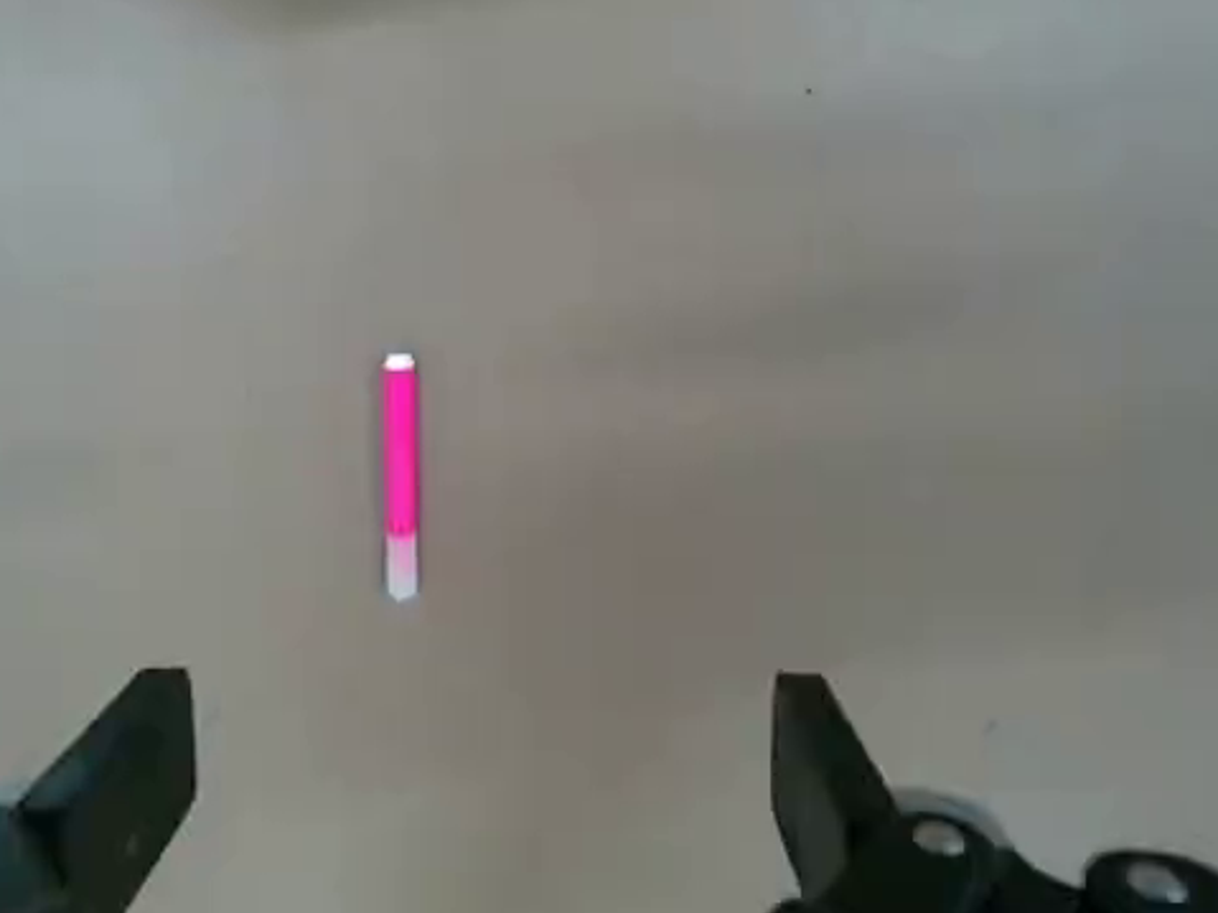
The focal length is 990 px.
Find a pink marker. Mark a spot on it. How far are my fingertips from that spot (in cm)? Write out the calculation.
Where the fingertips would meet: pixel (489, 687), depth ≈ 15.6 cm
Pink marker: pixel (397, 367), depth ≈ 50.6 cm
Forward = object depth − fingertip depth = 50.6 − 15.6 = 35.0 cm
Right of the fingertips ≈ -6.5 cm
Down from the fingertips ≈ -5.1 cm
Total distance = √(forward² + right² + down²) = √(35.0² + (-6.5)² + (-5.1)²) = 36.0 cm
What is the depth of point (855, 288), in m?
0.52
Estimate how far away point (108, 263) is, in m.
0.49
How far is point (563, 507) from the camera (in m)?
0.54
